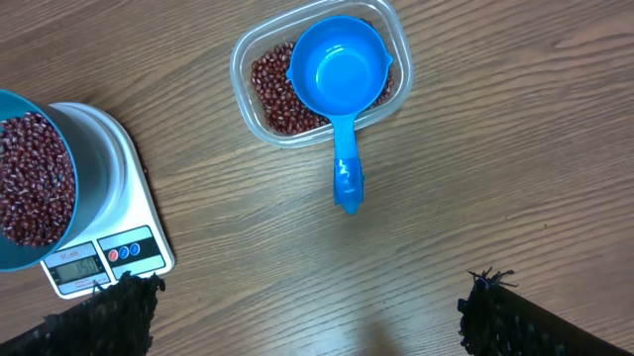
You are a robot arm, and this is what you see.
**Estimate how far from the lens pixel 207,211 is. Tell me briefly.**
Depth: 38.1 cm.

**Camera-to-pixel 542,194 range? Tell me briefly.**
About 35.3 cm.

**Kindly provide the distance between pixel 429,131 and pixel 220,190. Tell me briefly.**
Best guess: 24.8 cm.

